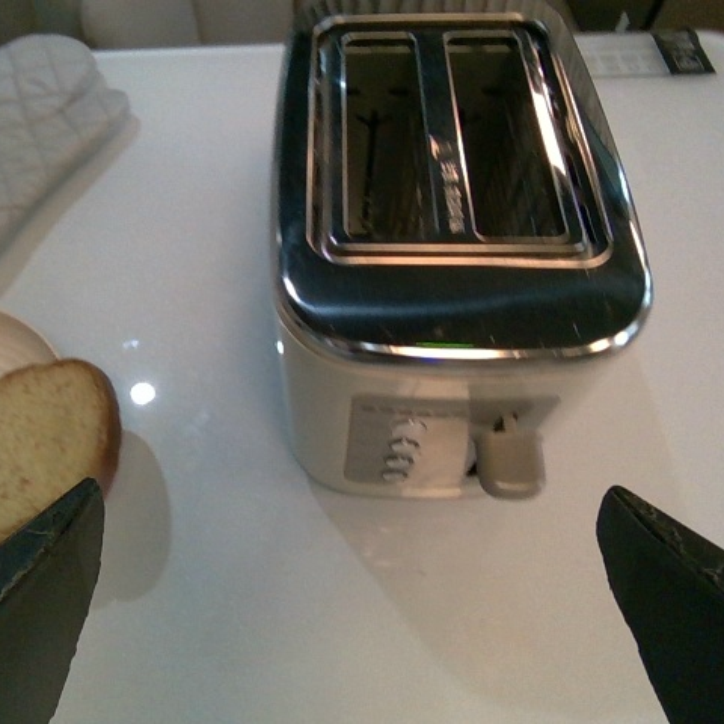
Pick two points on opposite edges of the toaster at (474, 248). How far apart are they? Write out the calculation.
Actual size: about 14.8 cm
Endpoints: (272, 248), (643, 248)
Apparent size = 643 - 272 = 371 px
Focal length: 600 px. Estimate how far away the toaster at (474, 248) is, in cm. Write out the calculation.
Depth = focal length * actual size / apparent size = 600 * 14.8 / 371 = 23.9 cm
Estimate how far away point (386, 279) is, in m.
0.231
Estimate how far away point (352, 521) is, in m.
0.371
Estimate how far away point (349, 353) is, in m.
0.226
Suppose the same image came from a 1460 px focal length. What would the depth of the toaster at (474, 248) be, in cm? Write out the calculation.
Depth = focal length * actual size / apparent size = 1460 * 14.8 / 371 = 58.2 cm
